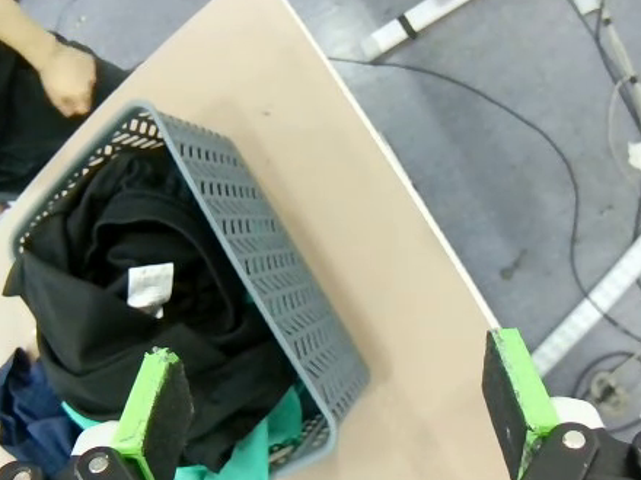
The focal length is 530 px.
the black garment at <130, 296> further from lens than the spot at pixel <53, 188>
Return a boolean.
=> false
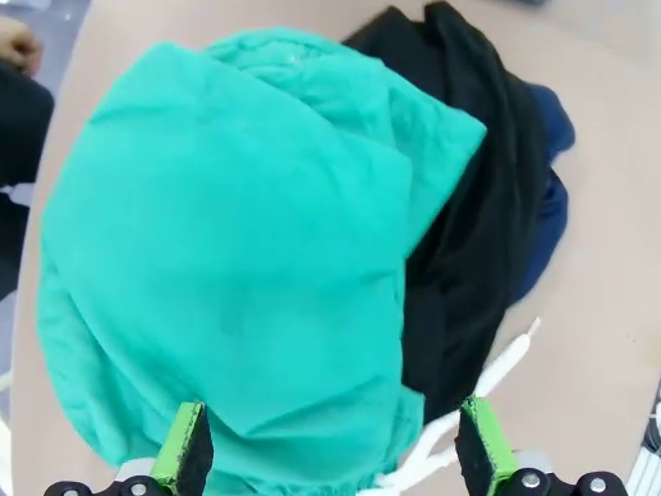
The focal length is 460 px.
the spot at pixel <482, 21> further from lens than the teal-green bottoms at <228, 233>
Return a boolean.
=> true
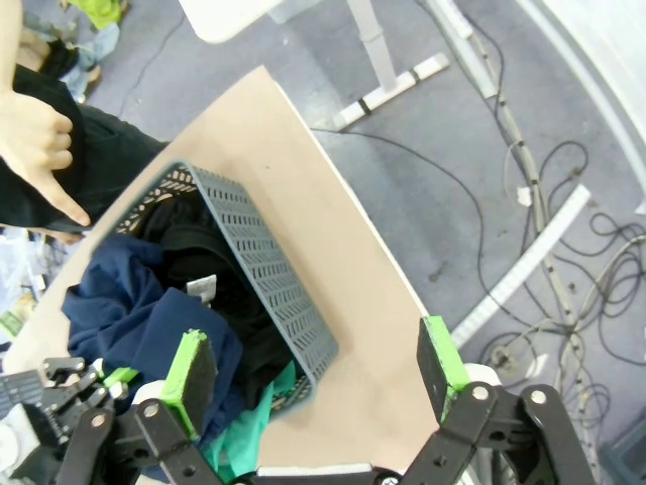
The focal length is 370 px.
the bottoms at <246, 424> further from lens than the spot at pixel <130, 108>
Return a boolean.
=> false
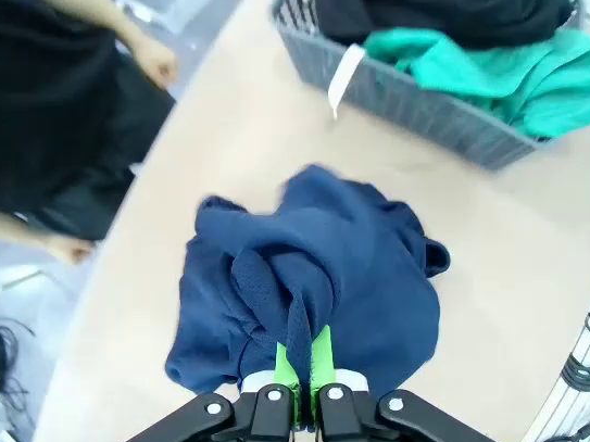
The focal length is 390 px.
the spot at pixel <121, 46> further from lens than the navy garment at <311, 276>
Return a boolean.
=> true
